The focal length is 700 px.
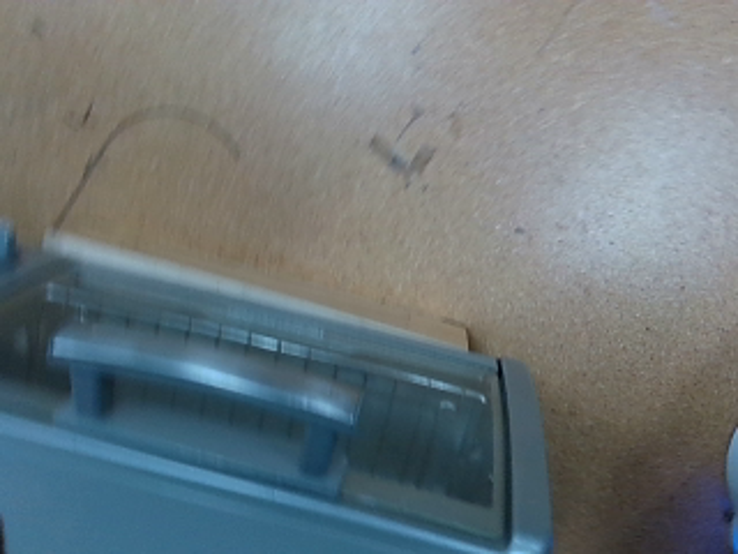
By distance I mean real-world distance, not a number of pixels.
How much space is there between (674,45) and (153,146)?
0.380 m

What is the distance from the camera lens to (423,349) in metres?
0.455

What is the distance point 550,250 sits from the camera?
0.519m

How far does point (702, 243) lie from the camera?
0.509 m

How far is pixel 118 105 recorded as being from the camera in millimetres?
531

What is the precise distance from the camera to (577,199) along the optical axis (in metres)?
0.511

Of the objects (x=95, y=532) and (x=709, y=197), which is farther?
(x=709, y=197)

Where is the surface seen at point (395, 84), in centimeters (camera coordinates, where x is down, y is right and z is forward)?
(-13.8, 1.0, 50.9)

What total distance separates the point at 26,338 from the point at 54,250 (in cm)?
7.0

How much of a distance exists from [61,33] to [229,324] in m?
0.273

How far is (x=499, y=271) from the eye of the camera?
525 mm

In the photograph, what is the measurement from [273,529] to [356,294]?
0.826 ft

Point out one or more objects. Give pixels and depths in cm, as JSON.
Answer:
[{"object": "oven", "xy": [254, 439], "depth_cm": 32.3}]

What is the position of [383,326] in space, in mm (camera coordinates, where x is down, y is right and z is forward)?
(34, 2, 475)

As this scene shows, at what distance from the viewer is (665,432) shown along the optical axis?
53.6 centimetres

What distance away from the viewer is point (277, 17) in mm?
509

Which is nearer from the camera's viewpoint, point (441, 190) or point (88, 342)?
point (88, 342)
